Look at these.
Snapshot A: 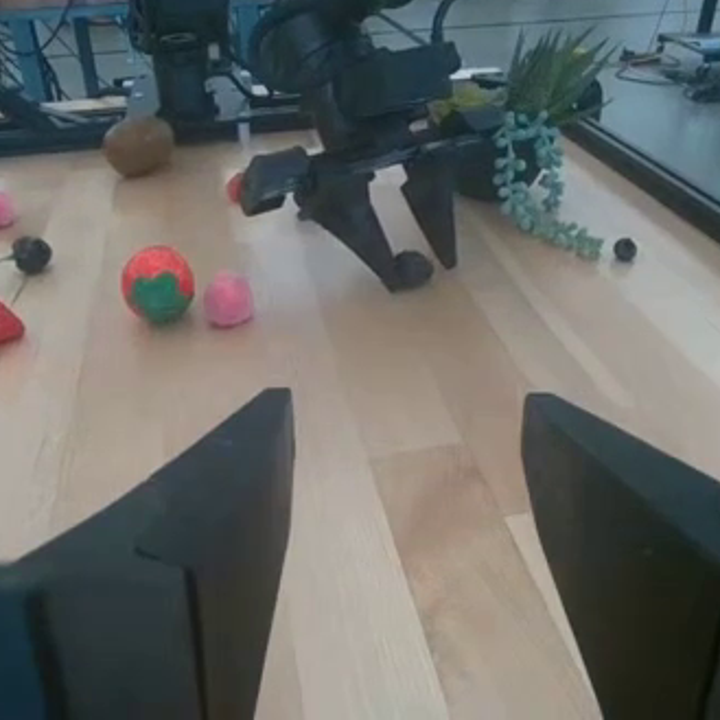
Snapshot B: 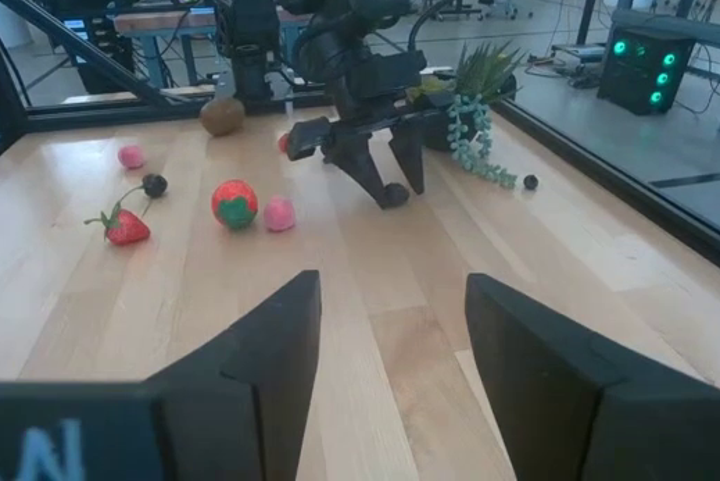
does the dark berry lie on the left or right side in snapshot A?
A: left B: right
A: left

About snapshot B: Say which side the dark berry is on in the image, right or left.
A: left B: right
A: left

